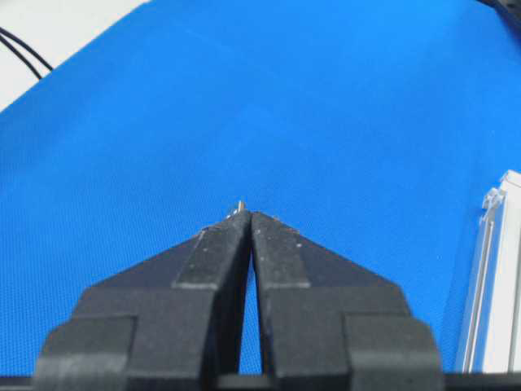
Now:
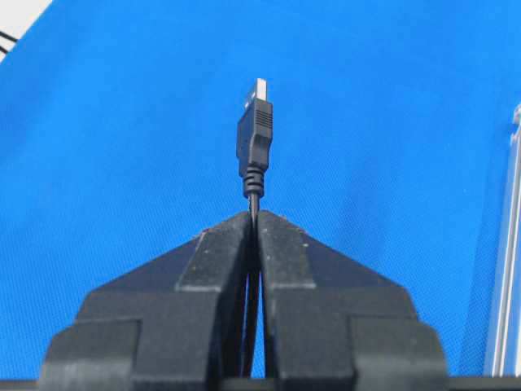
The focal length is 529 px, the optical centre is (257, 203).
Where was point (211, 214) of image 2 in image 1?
hidden
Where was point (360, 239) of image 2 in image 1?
hidden
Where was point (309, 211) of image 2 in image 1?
hidden
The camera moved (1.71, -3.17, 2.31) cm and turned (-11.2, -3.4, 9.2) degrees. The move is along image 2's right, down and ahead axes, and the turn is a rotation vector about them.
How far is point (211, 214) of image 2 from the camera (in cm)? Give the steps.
Match in image 1: hidden, so can't triangulate
Depth ≈ 25.5 cm
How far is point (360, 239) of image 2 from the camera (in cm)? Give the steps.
Match in image 1: hidden, so can't triangulate
Depth ≈ 25.3 cm
